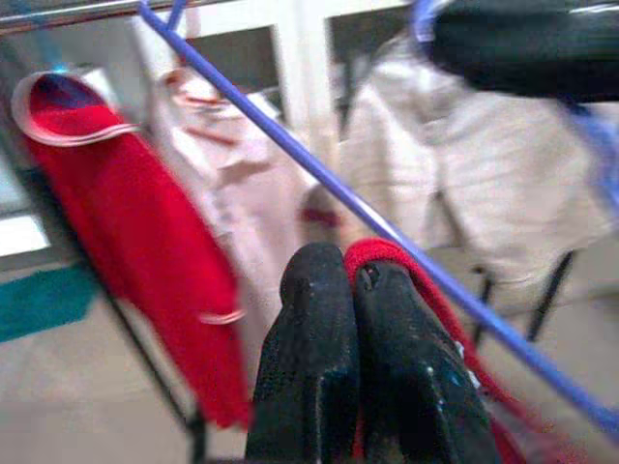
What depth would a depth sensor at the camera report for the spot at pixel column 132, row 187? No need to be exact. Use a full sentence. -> The spot at pixel column 132, row 187 sits 45 centimeters from the camera.
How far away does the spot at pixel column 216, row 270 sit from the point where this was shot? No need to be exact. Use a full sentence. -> Looking through the camera, the spot at pixel column 216, row 270 is about 47 centimeters away.
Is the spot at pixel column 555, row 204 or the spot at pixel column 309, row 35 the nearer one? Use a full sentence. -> Of the two, the spot at pixel column 555, row 204 and the spot at pixel column 309, row 35, the one nearest the camera is the spot at pixel column 555, row 204.
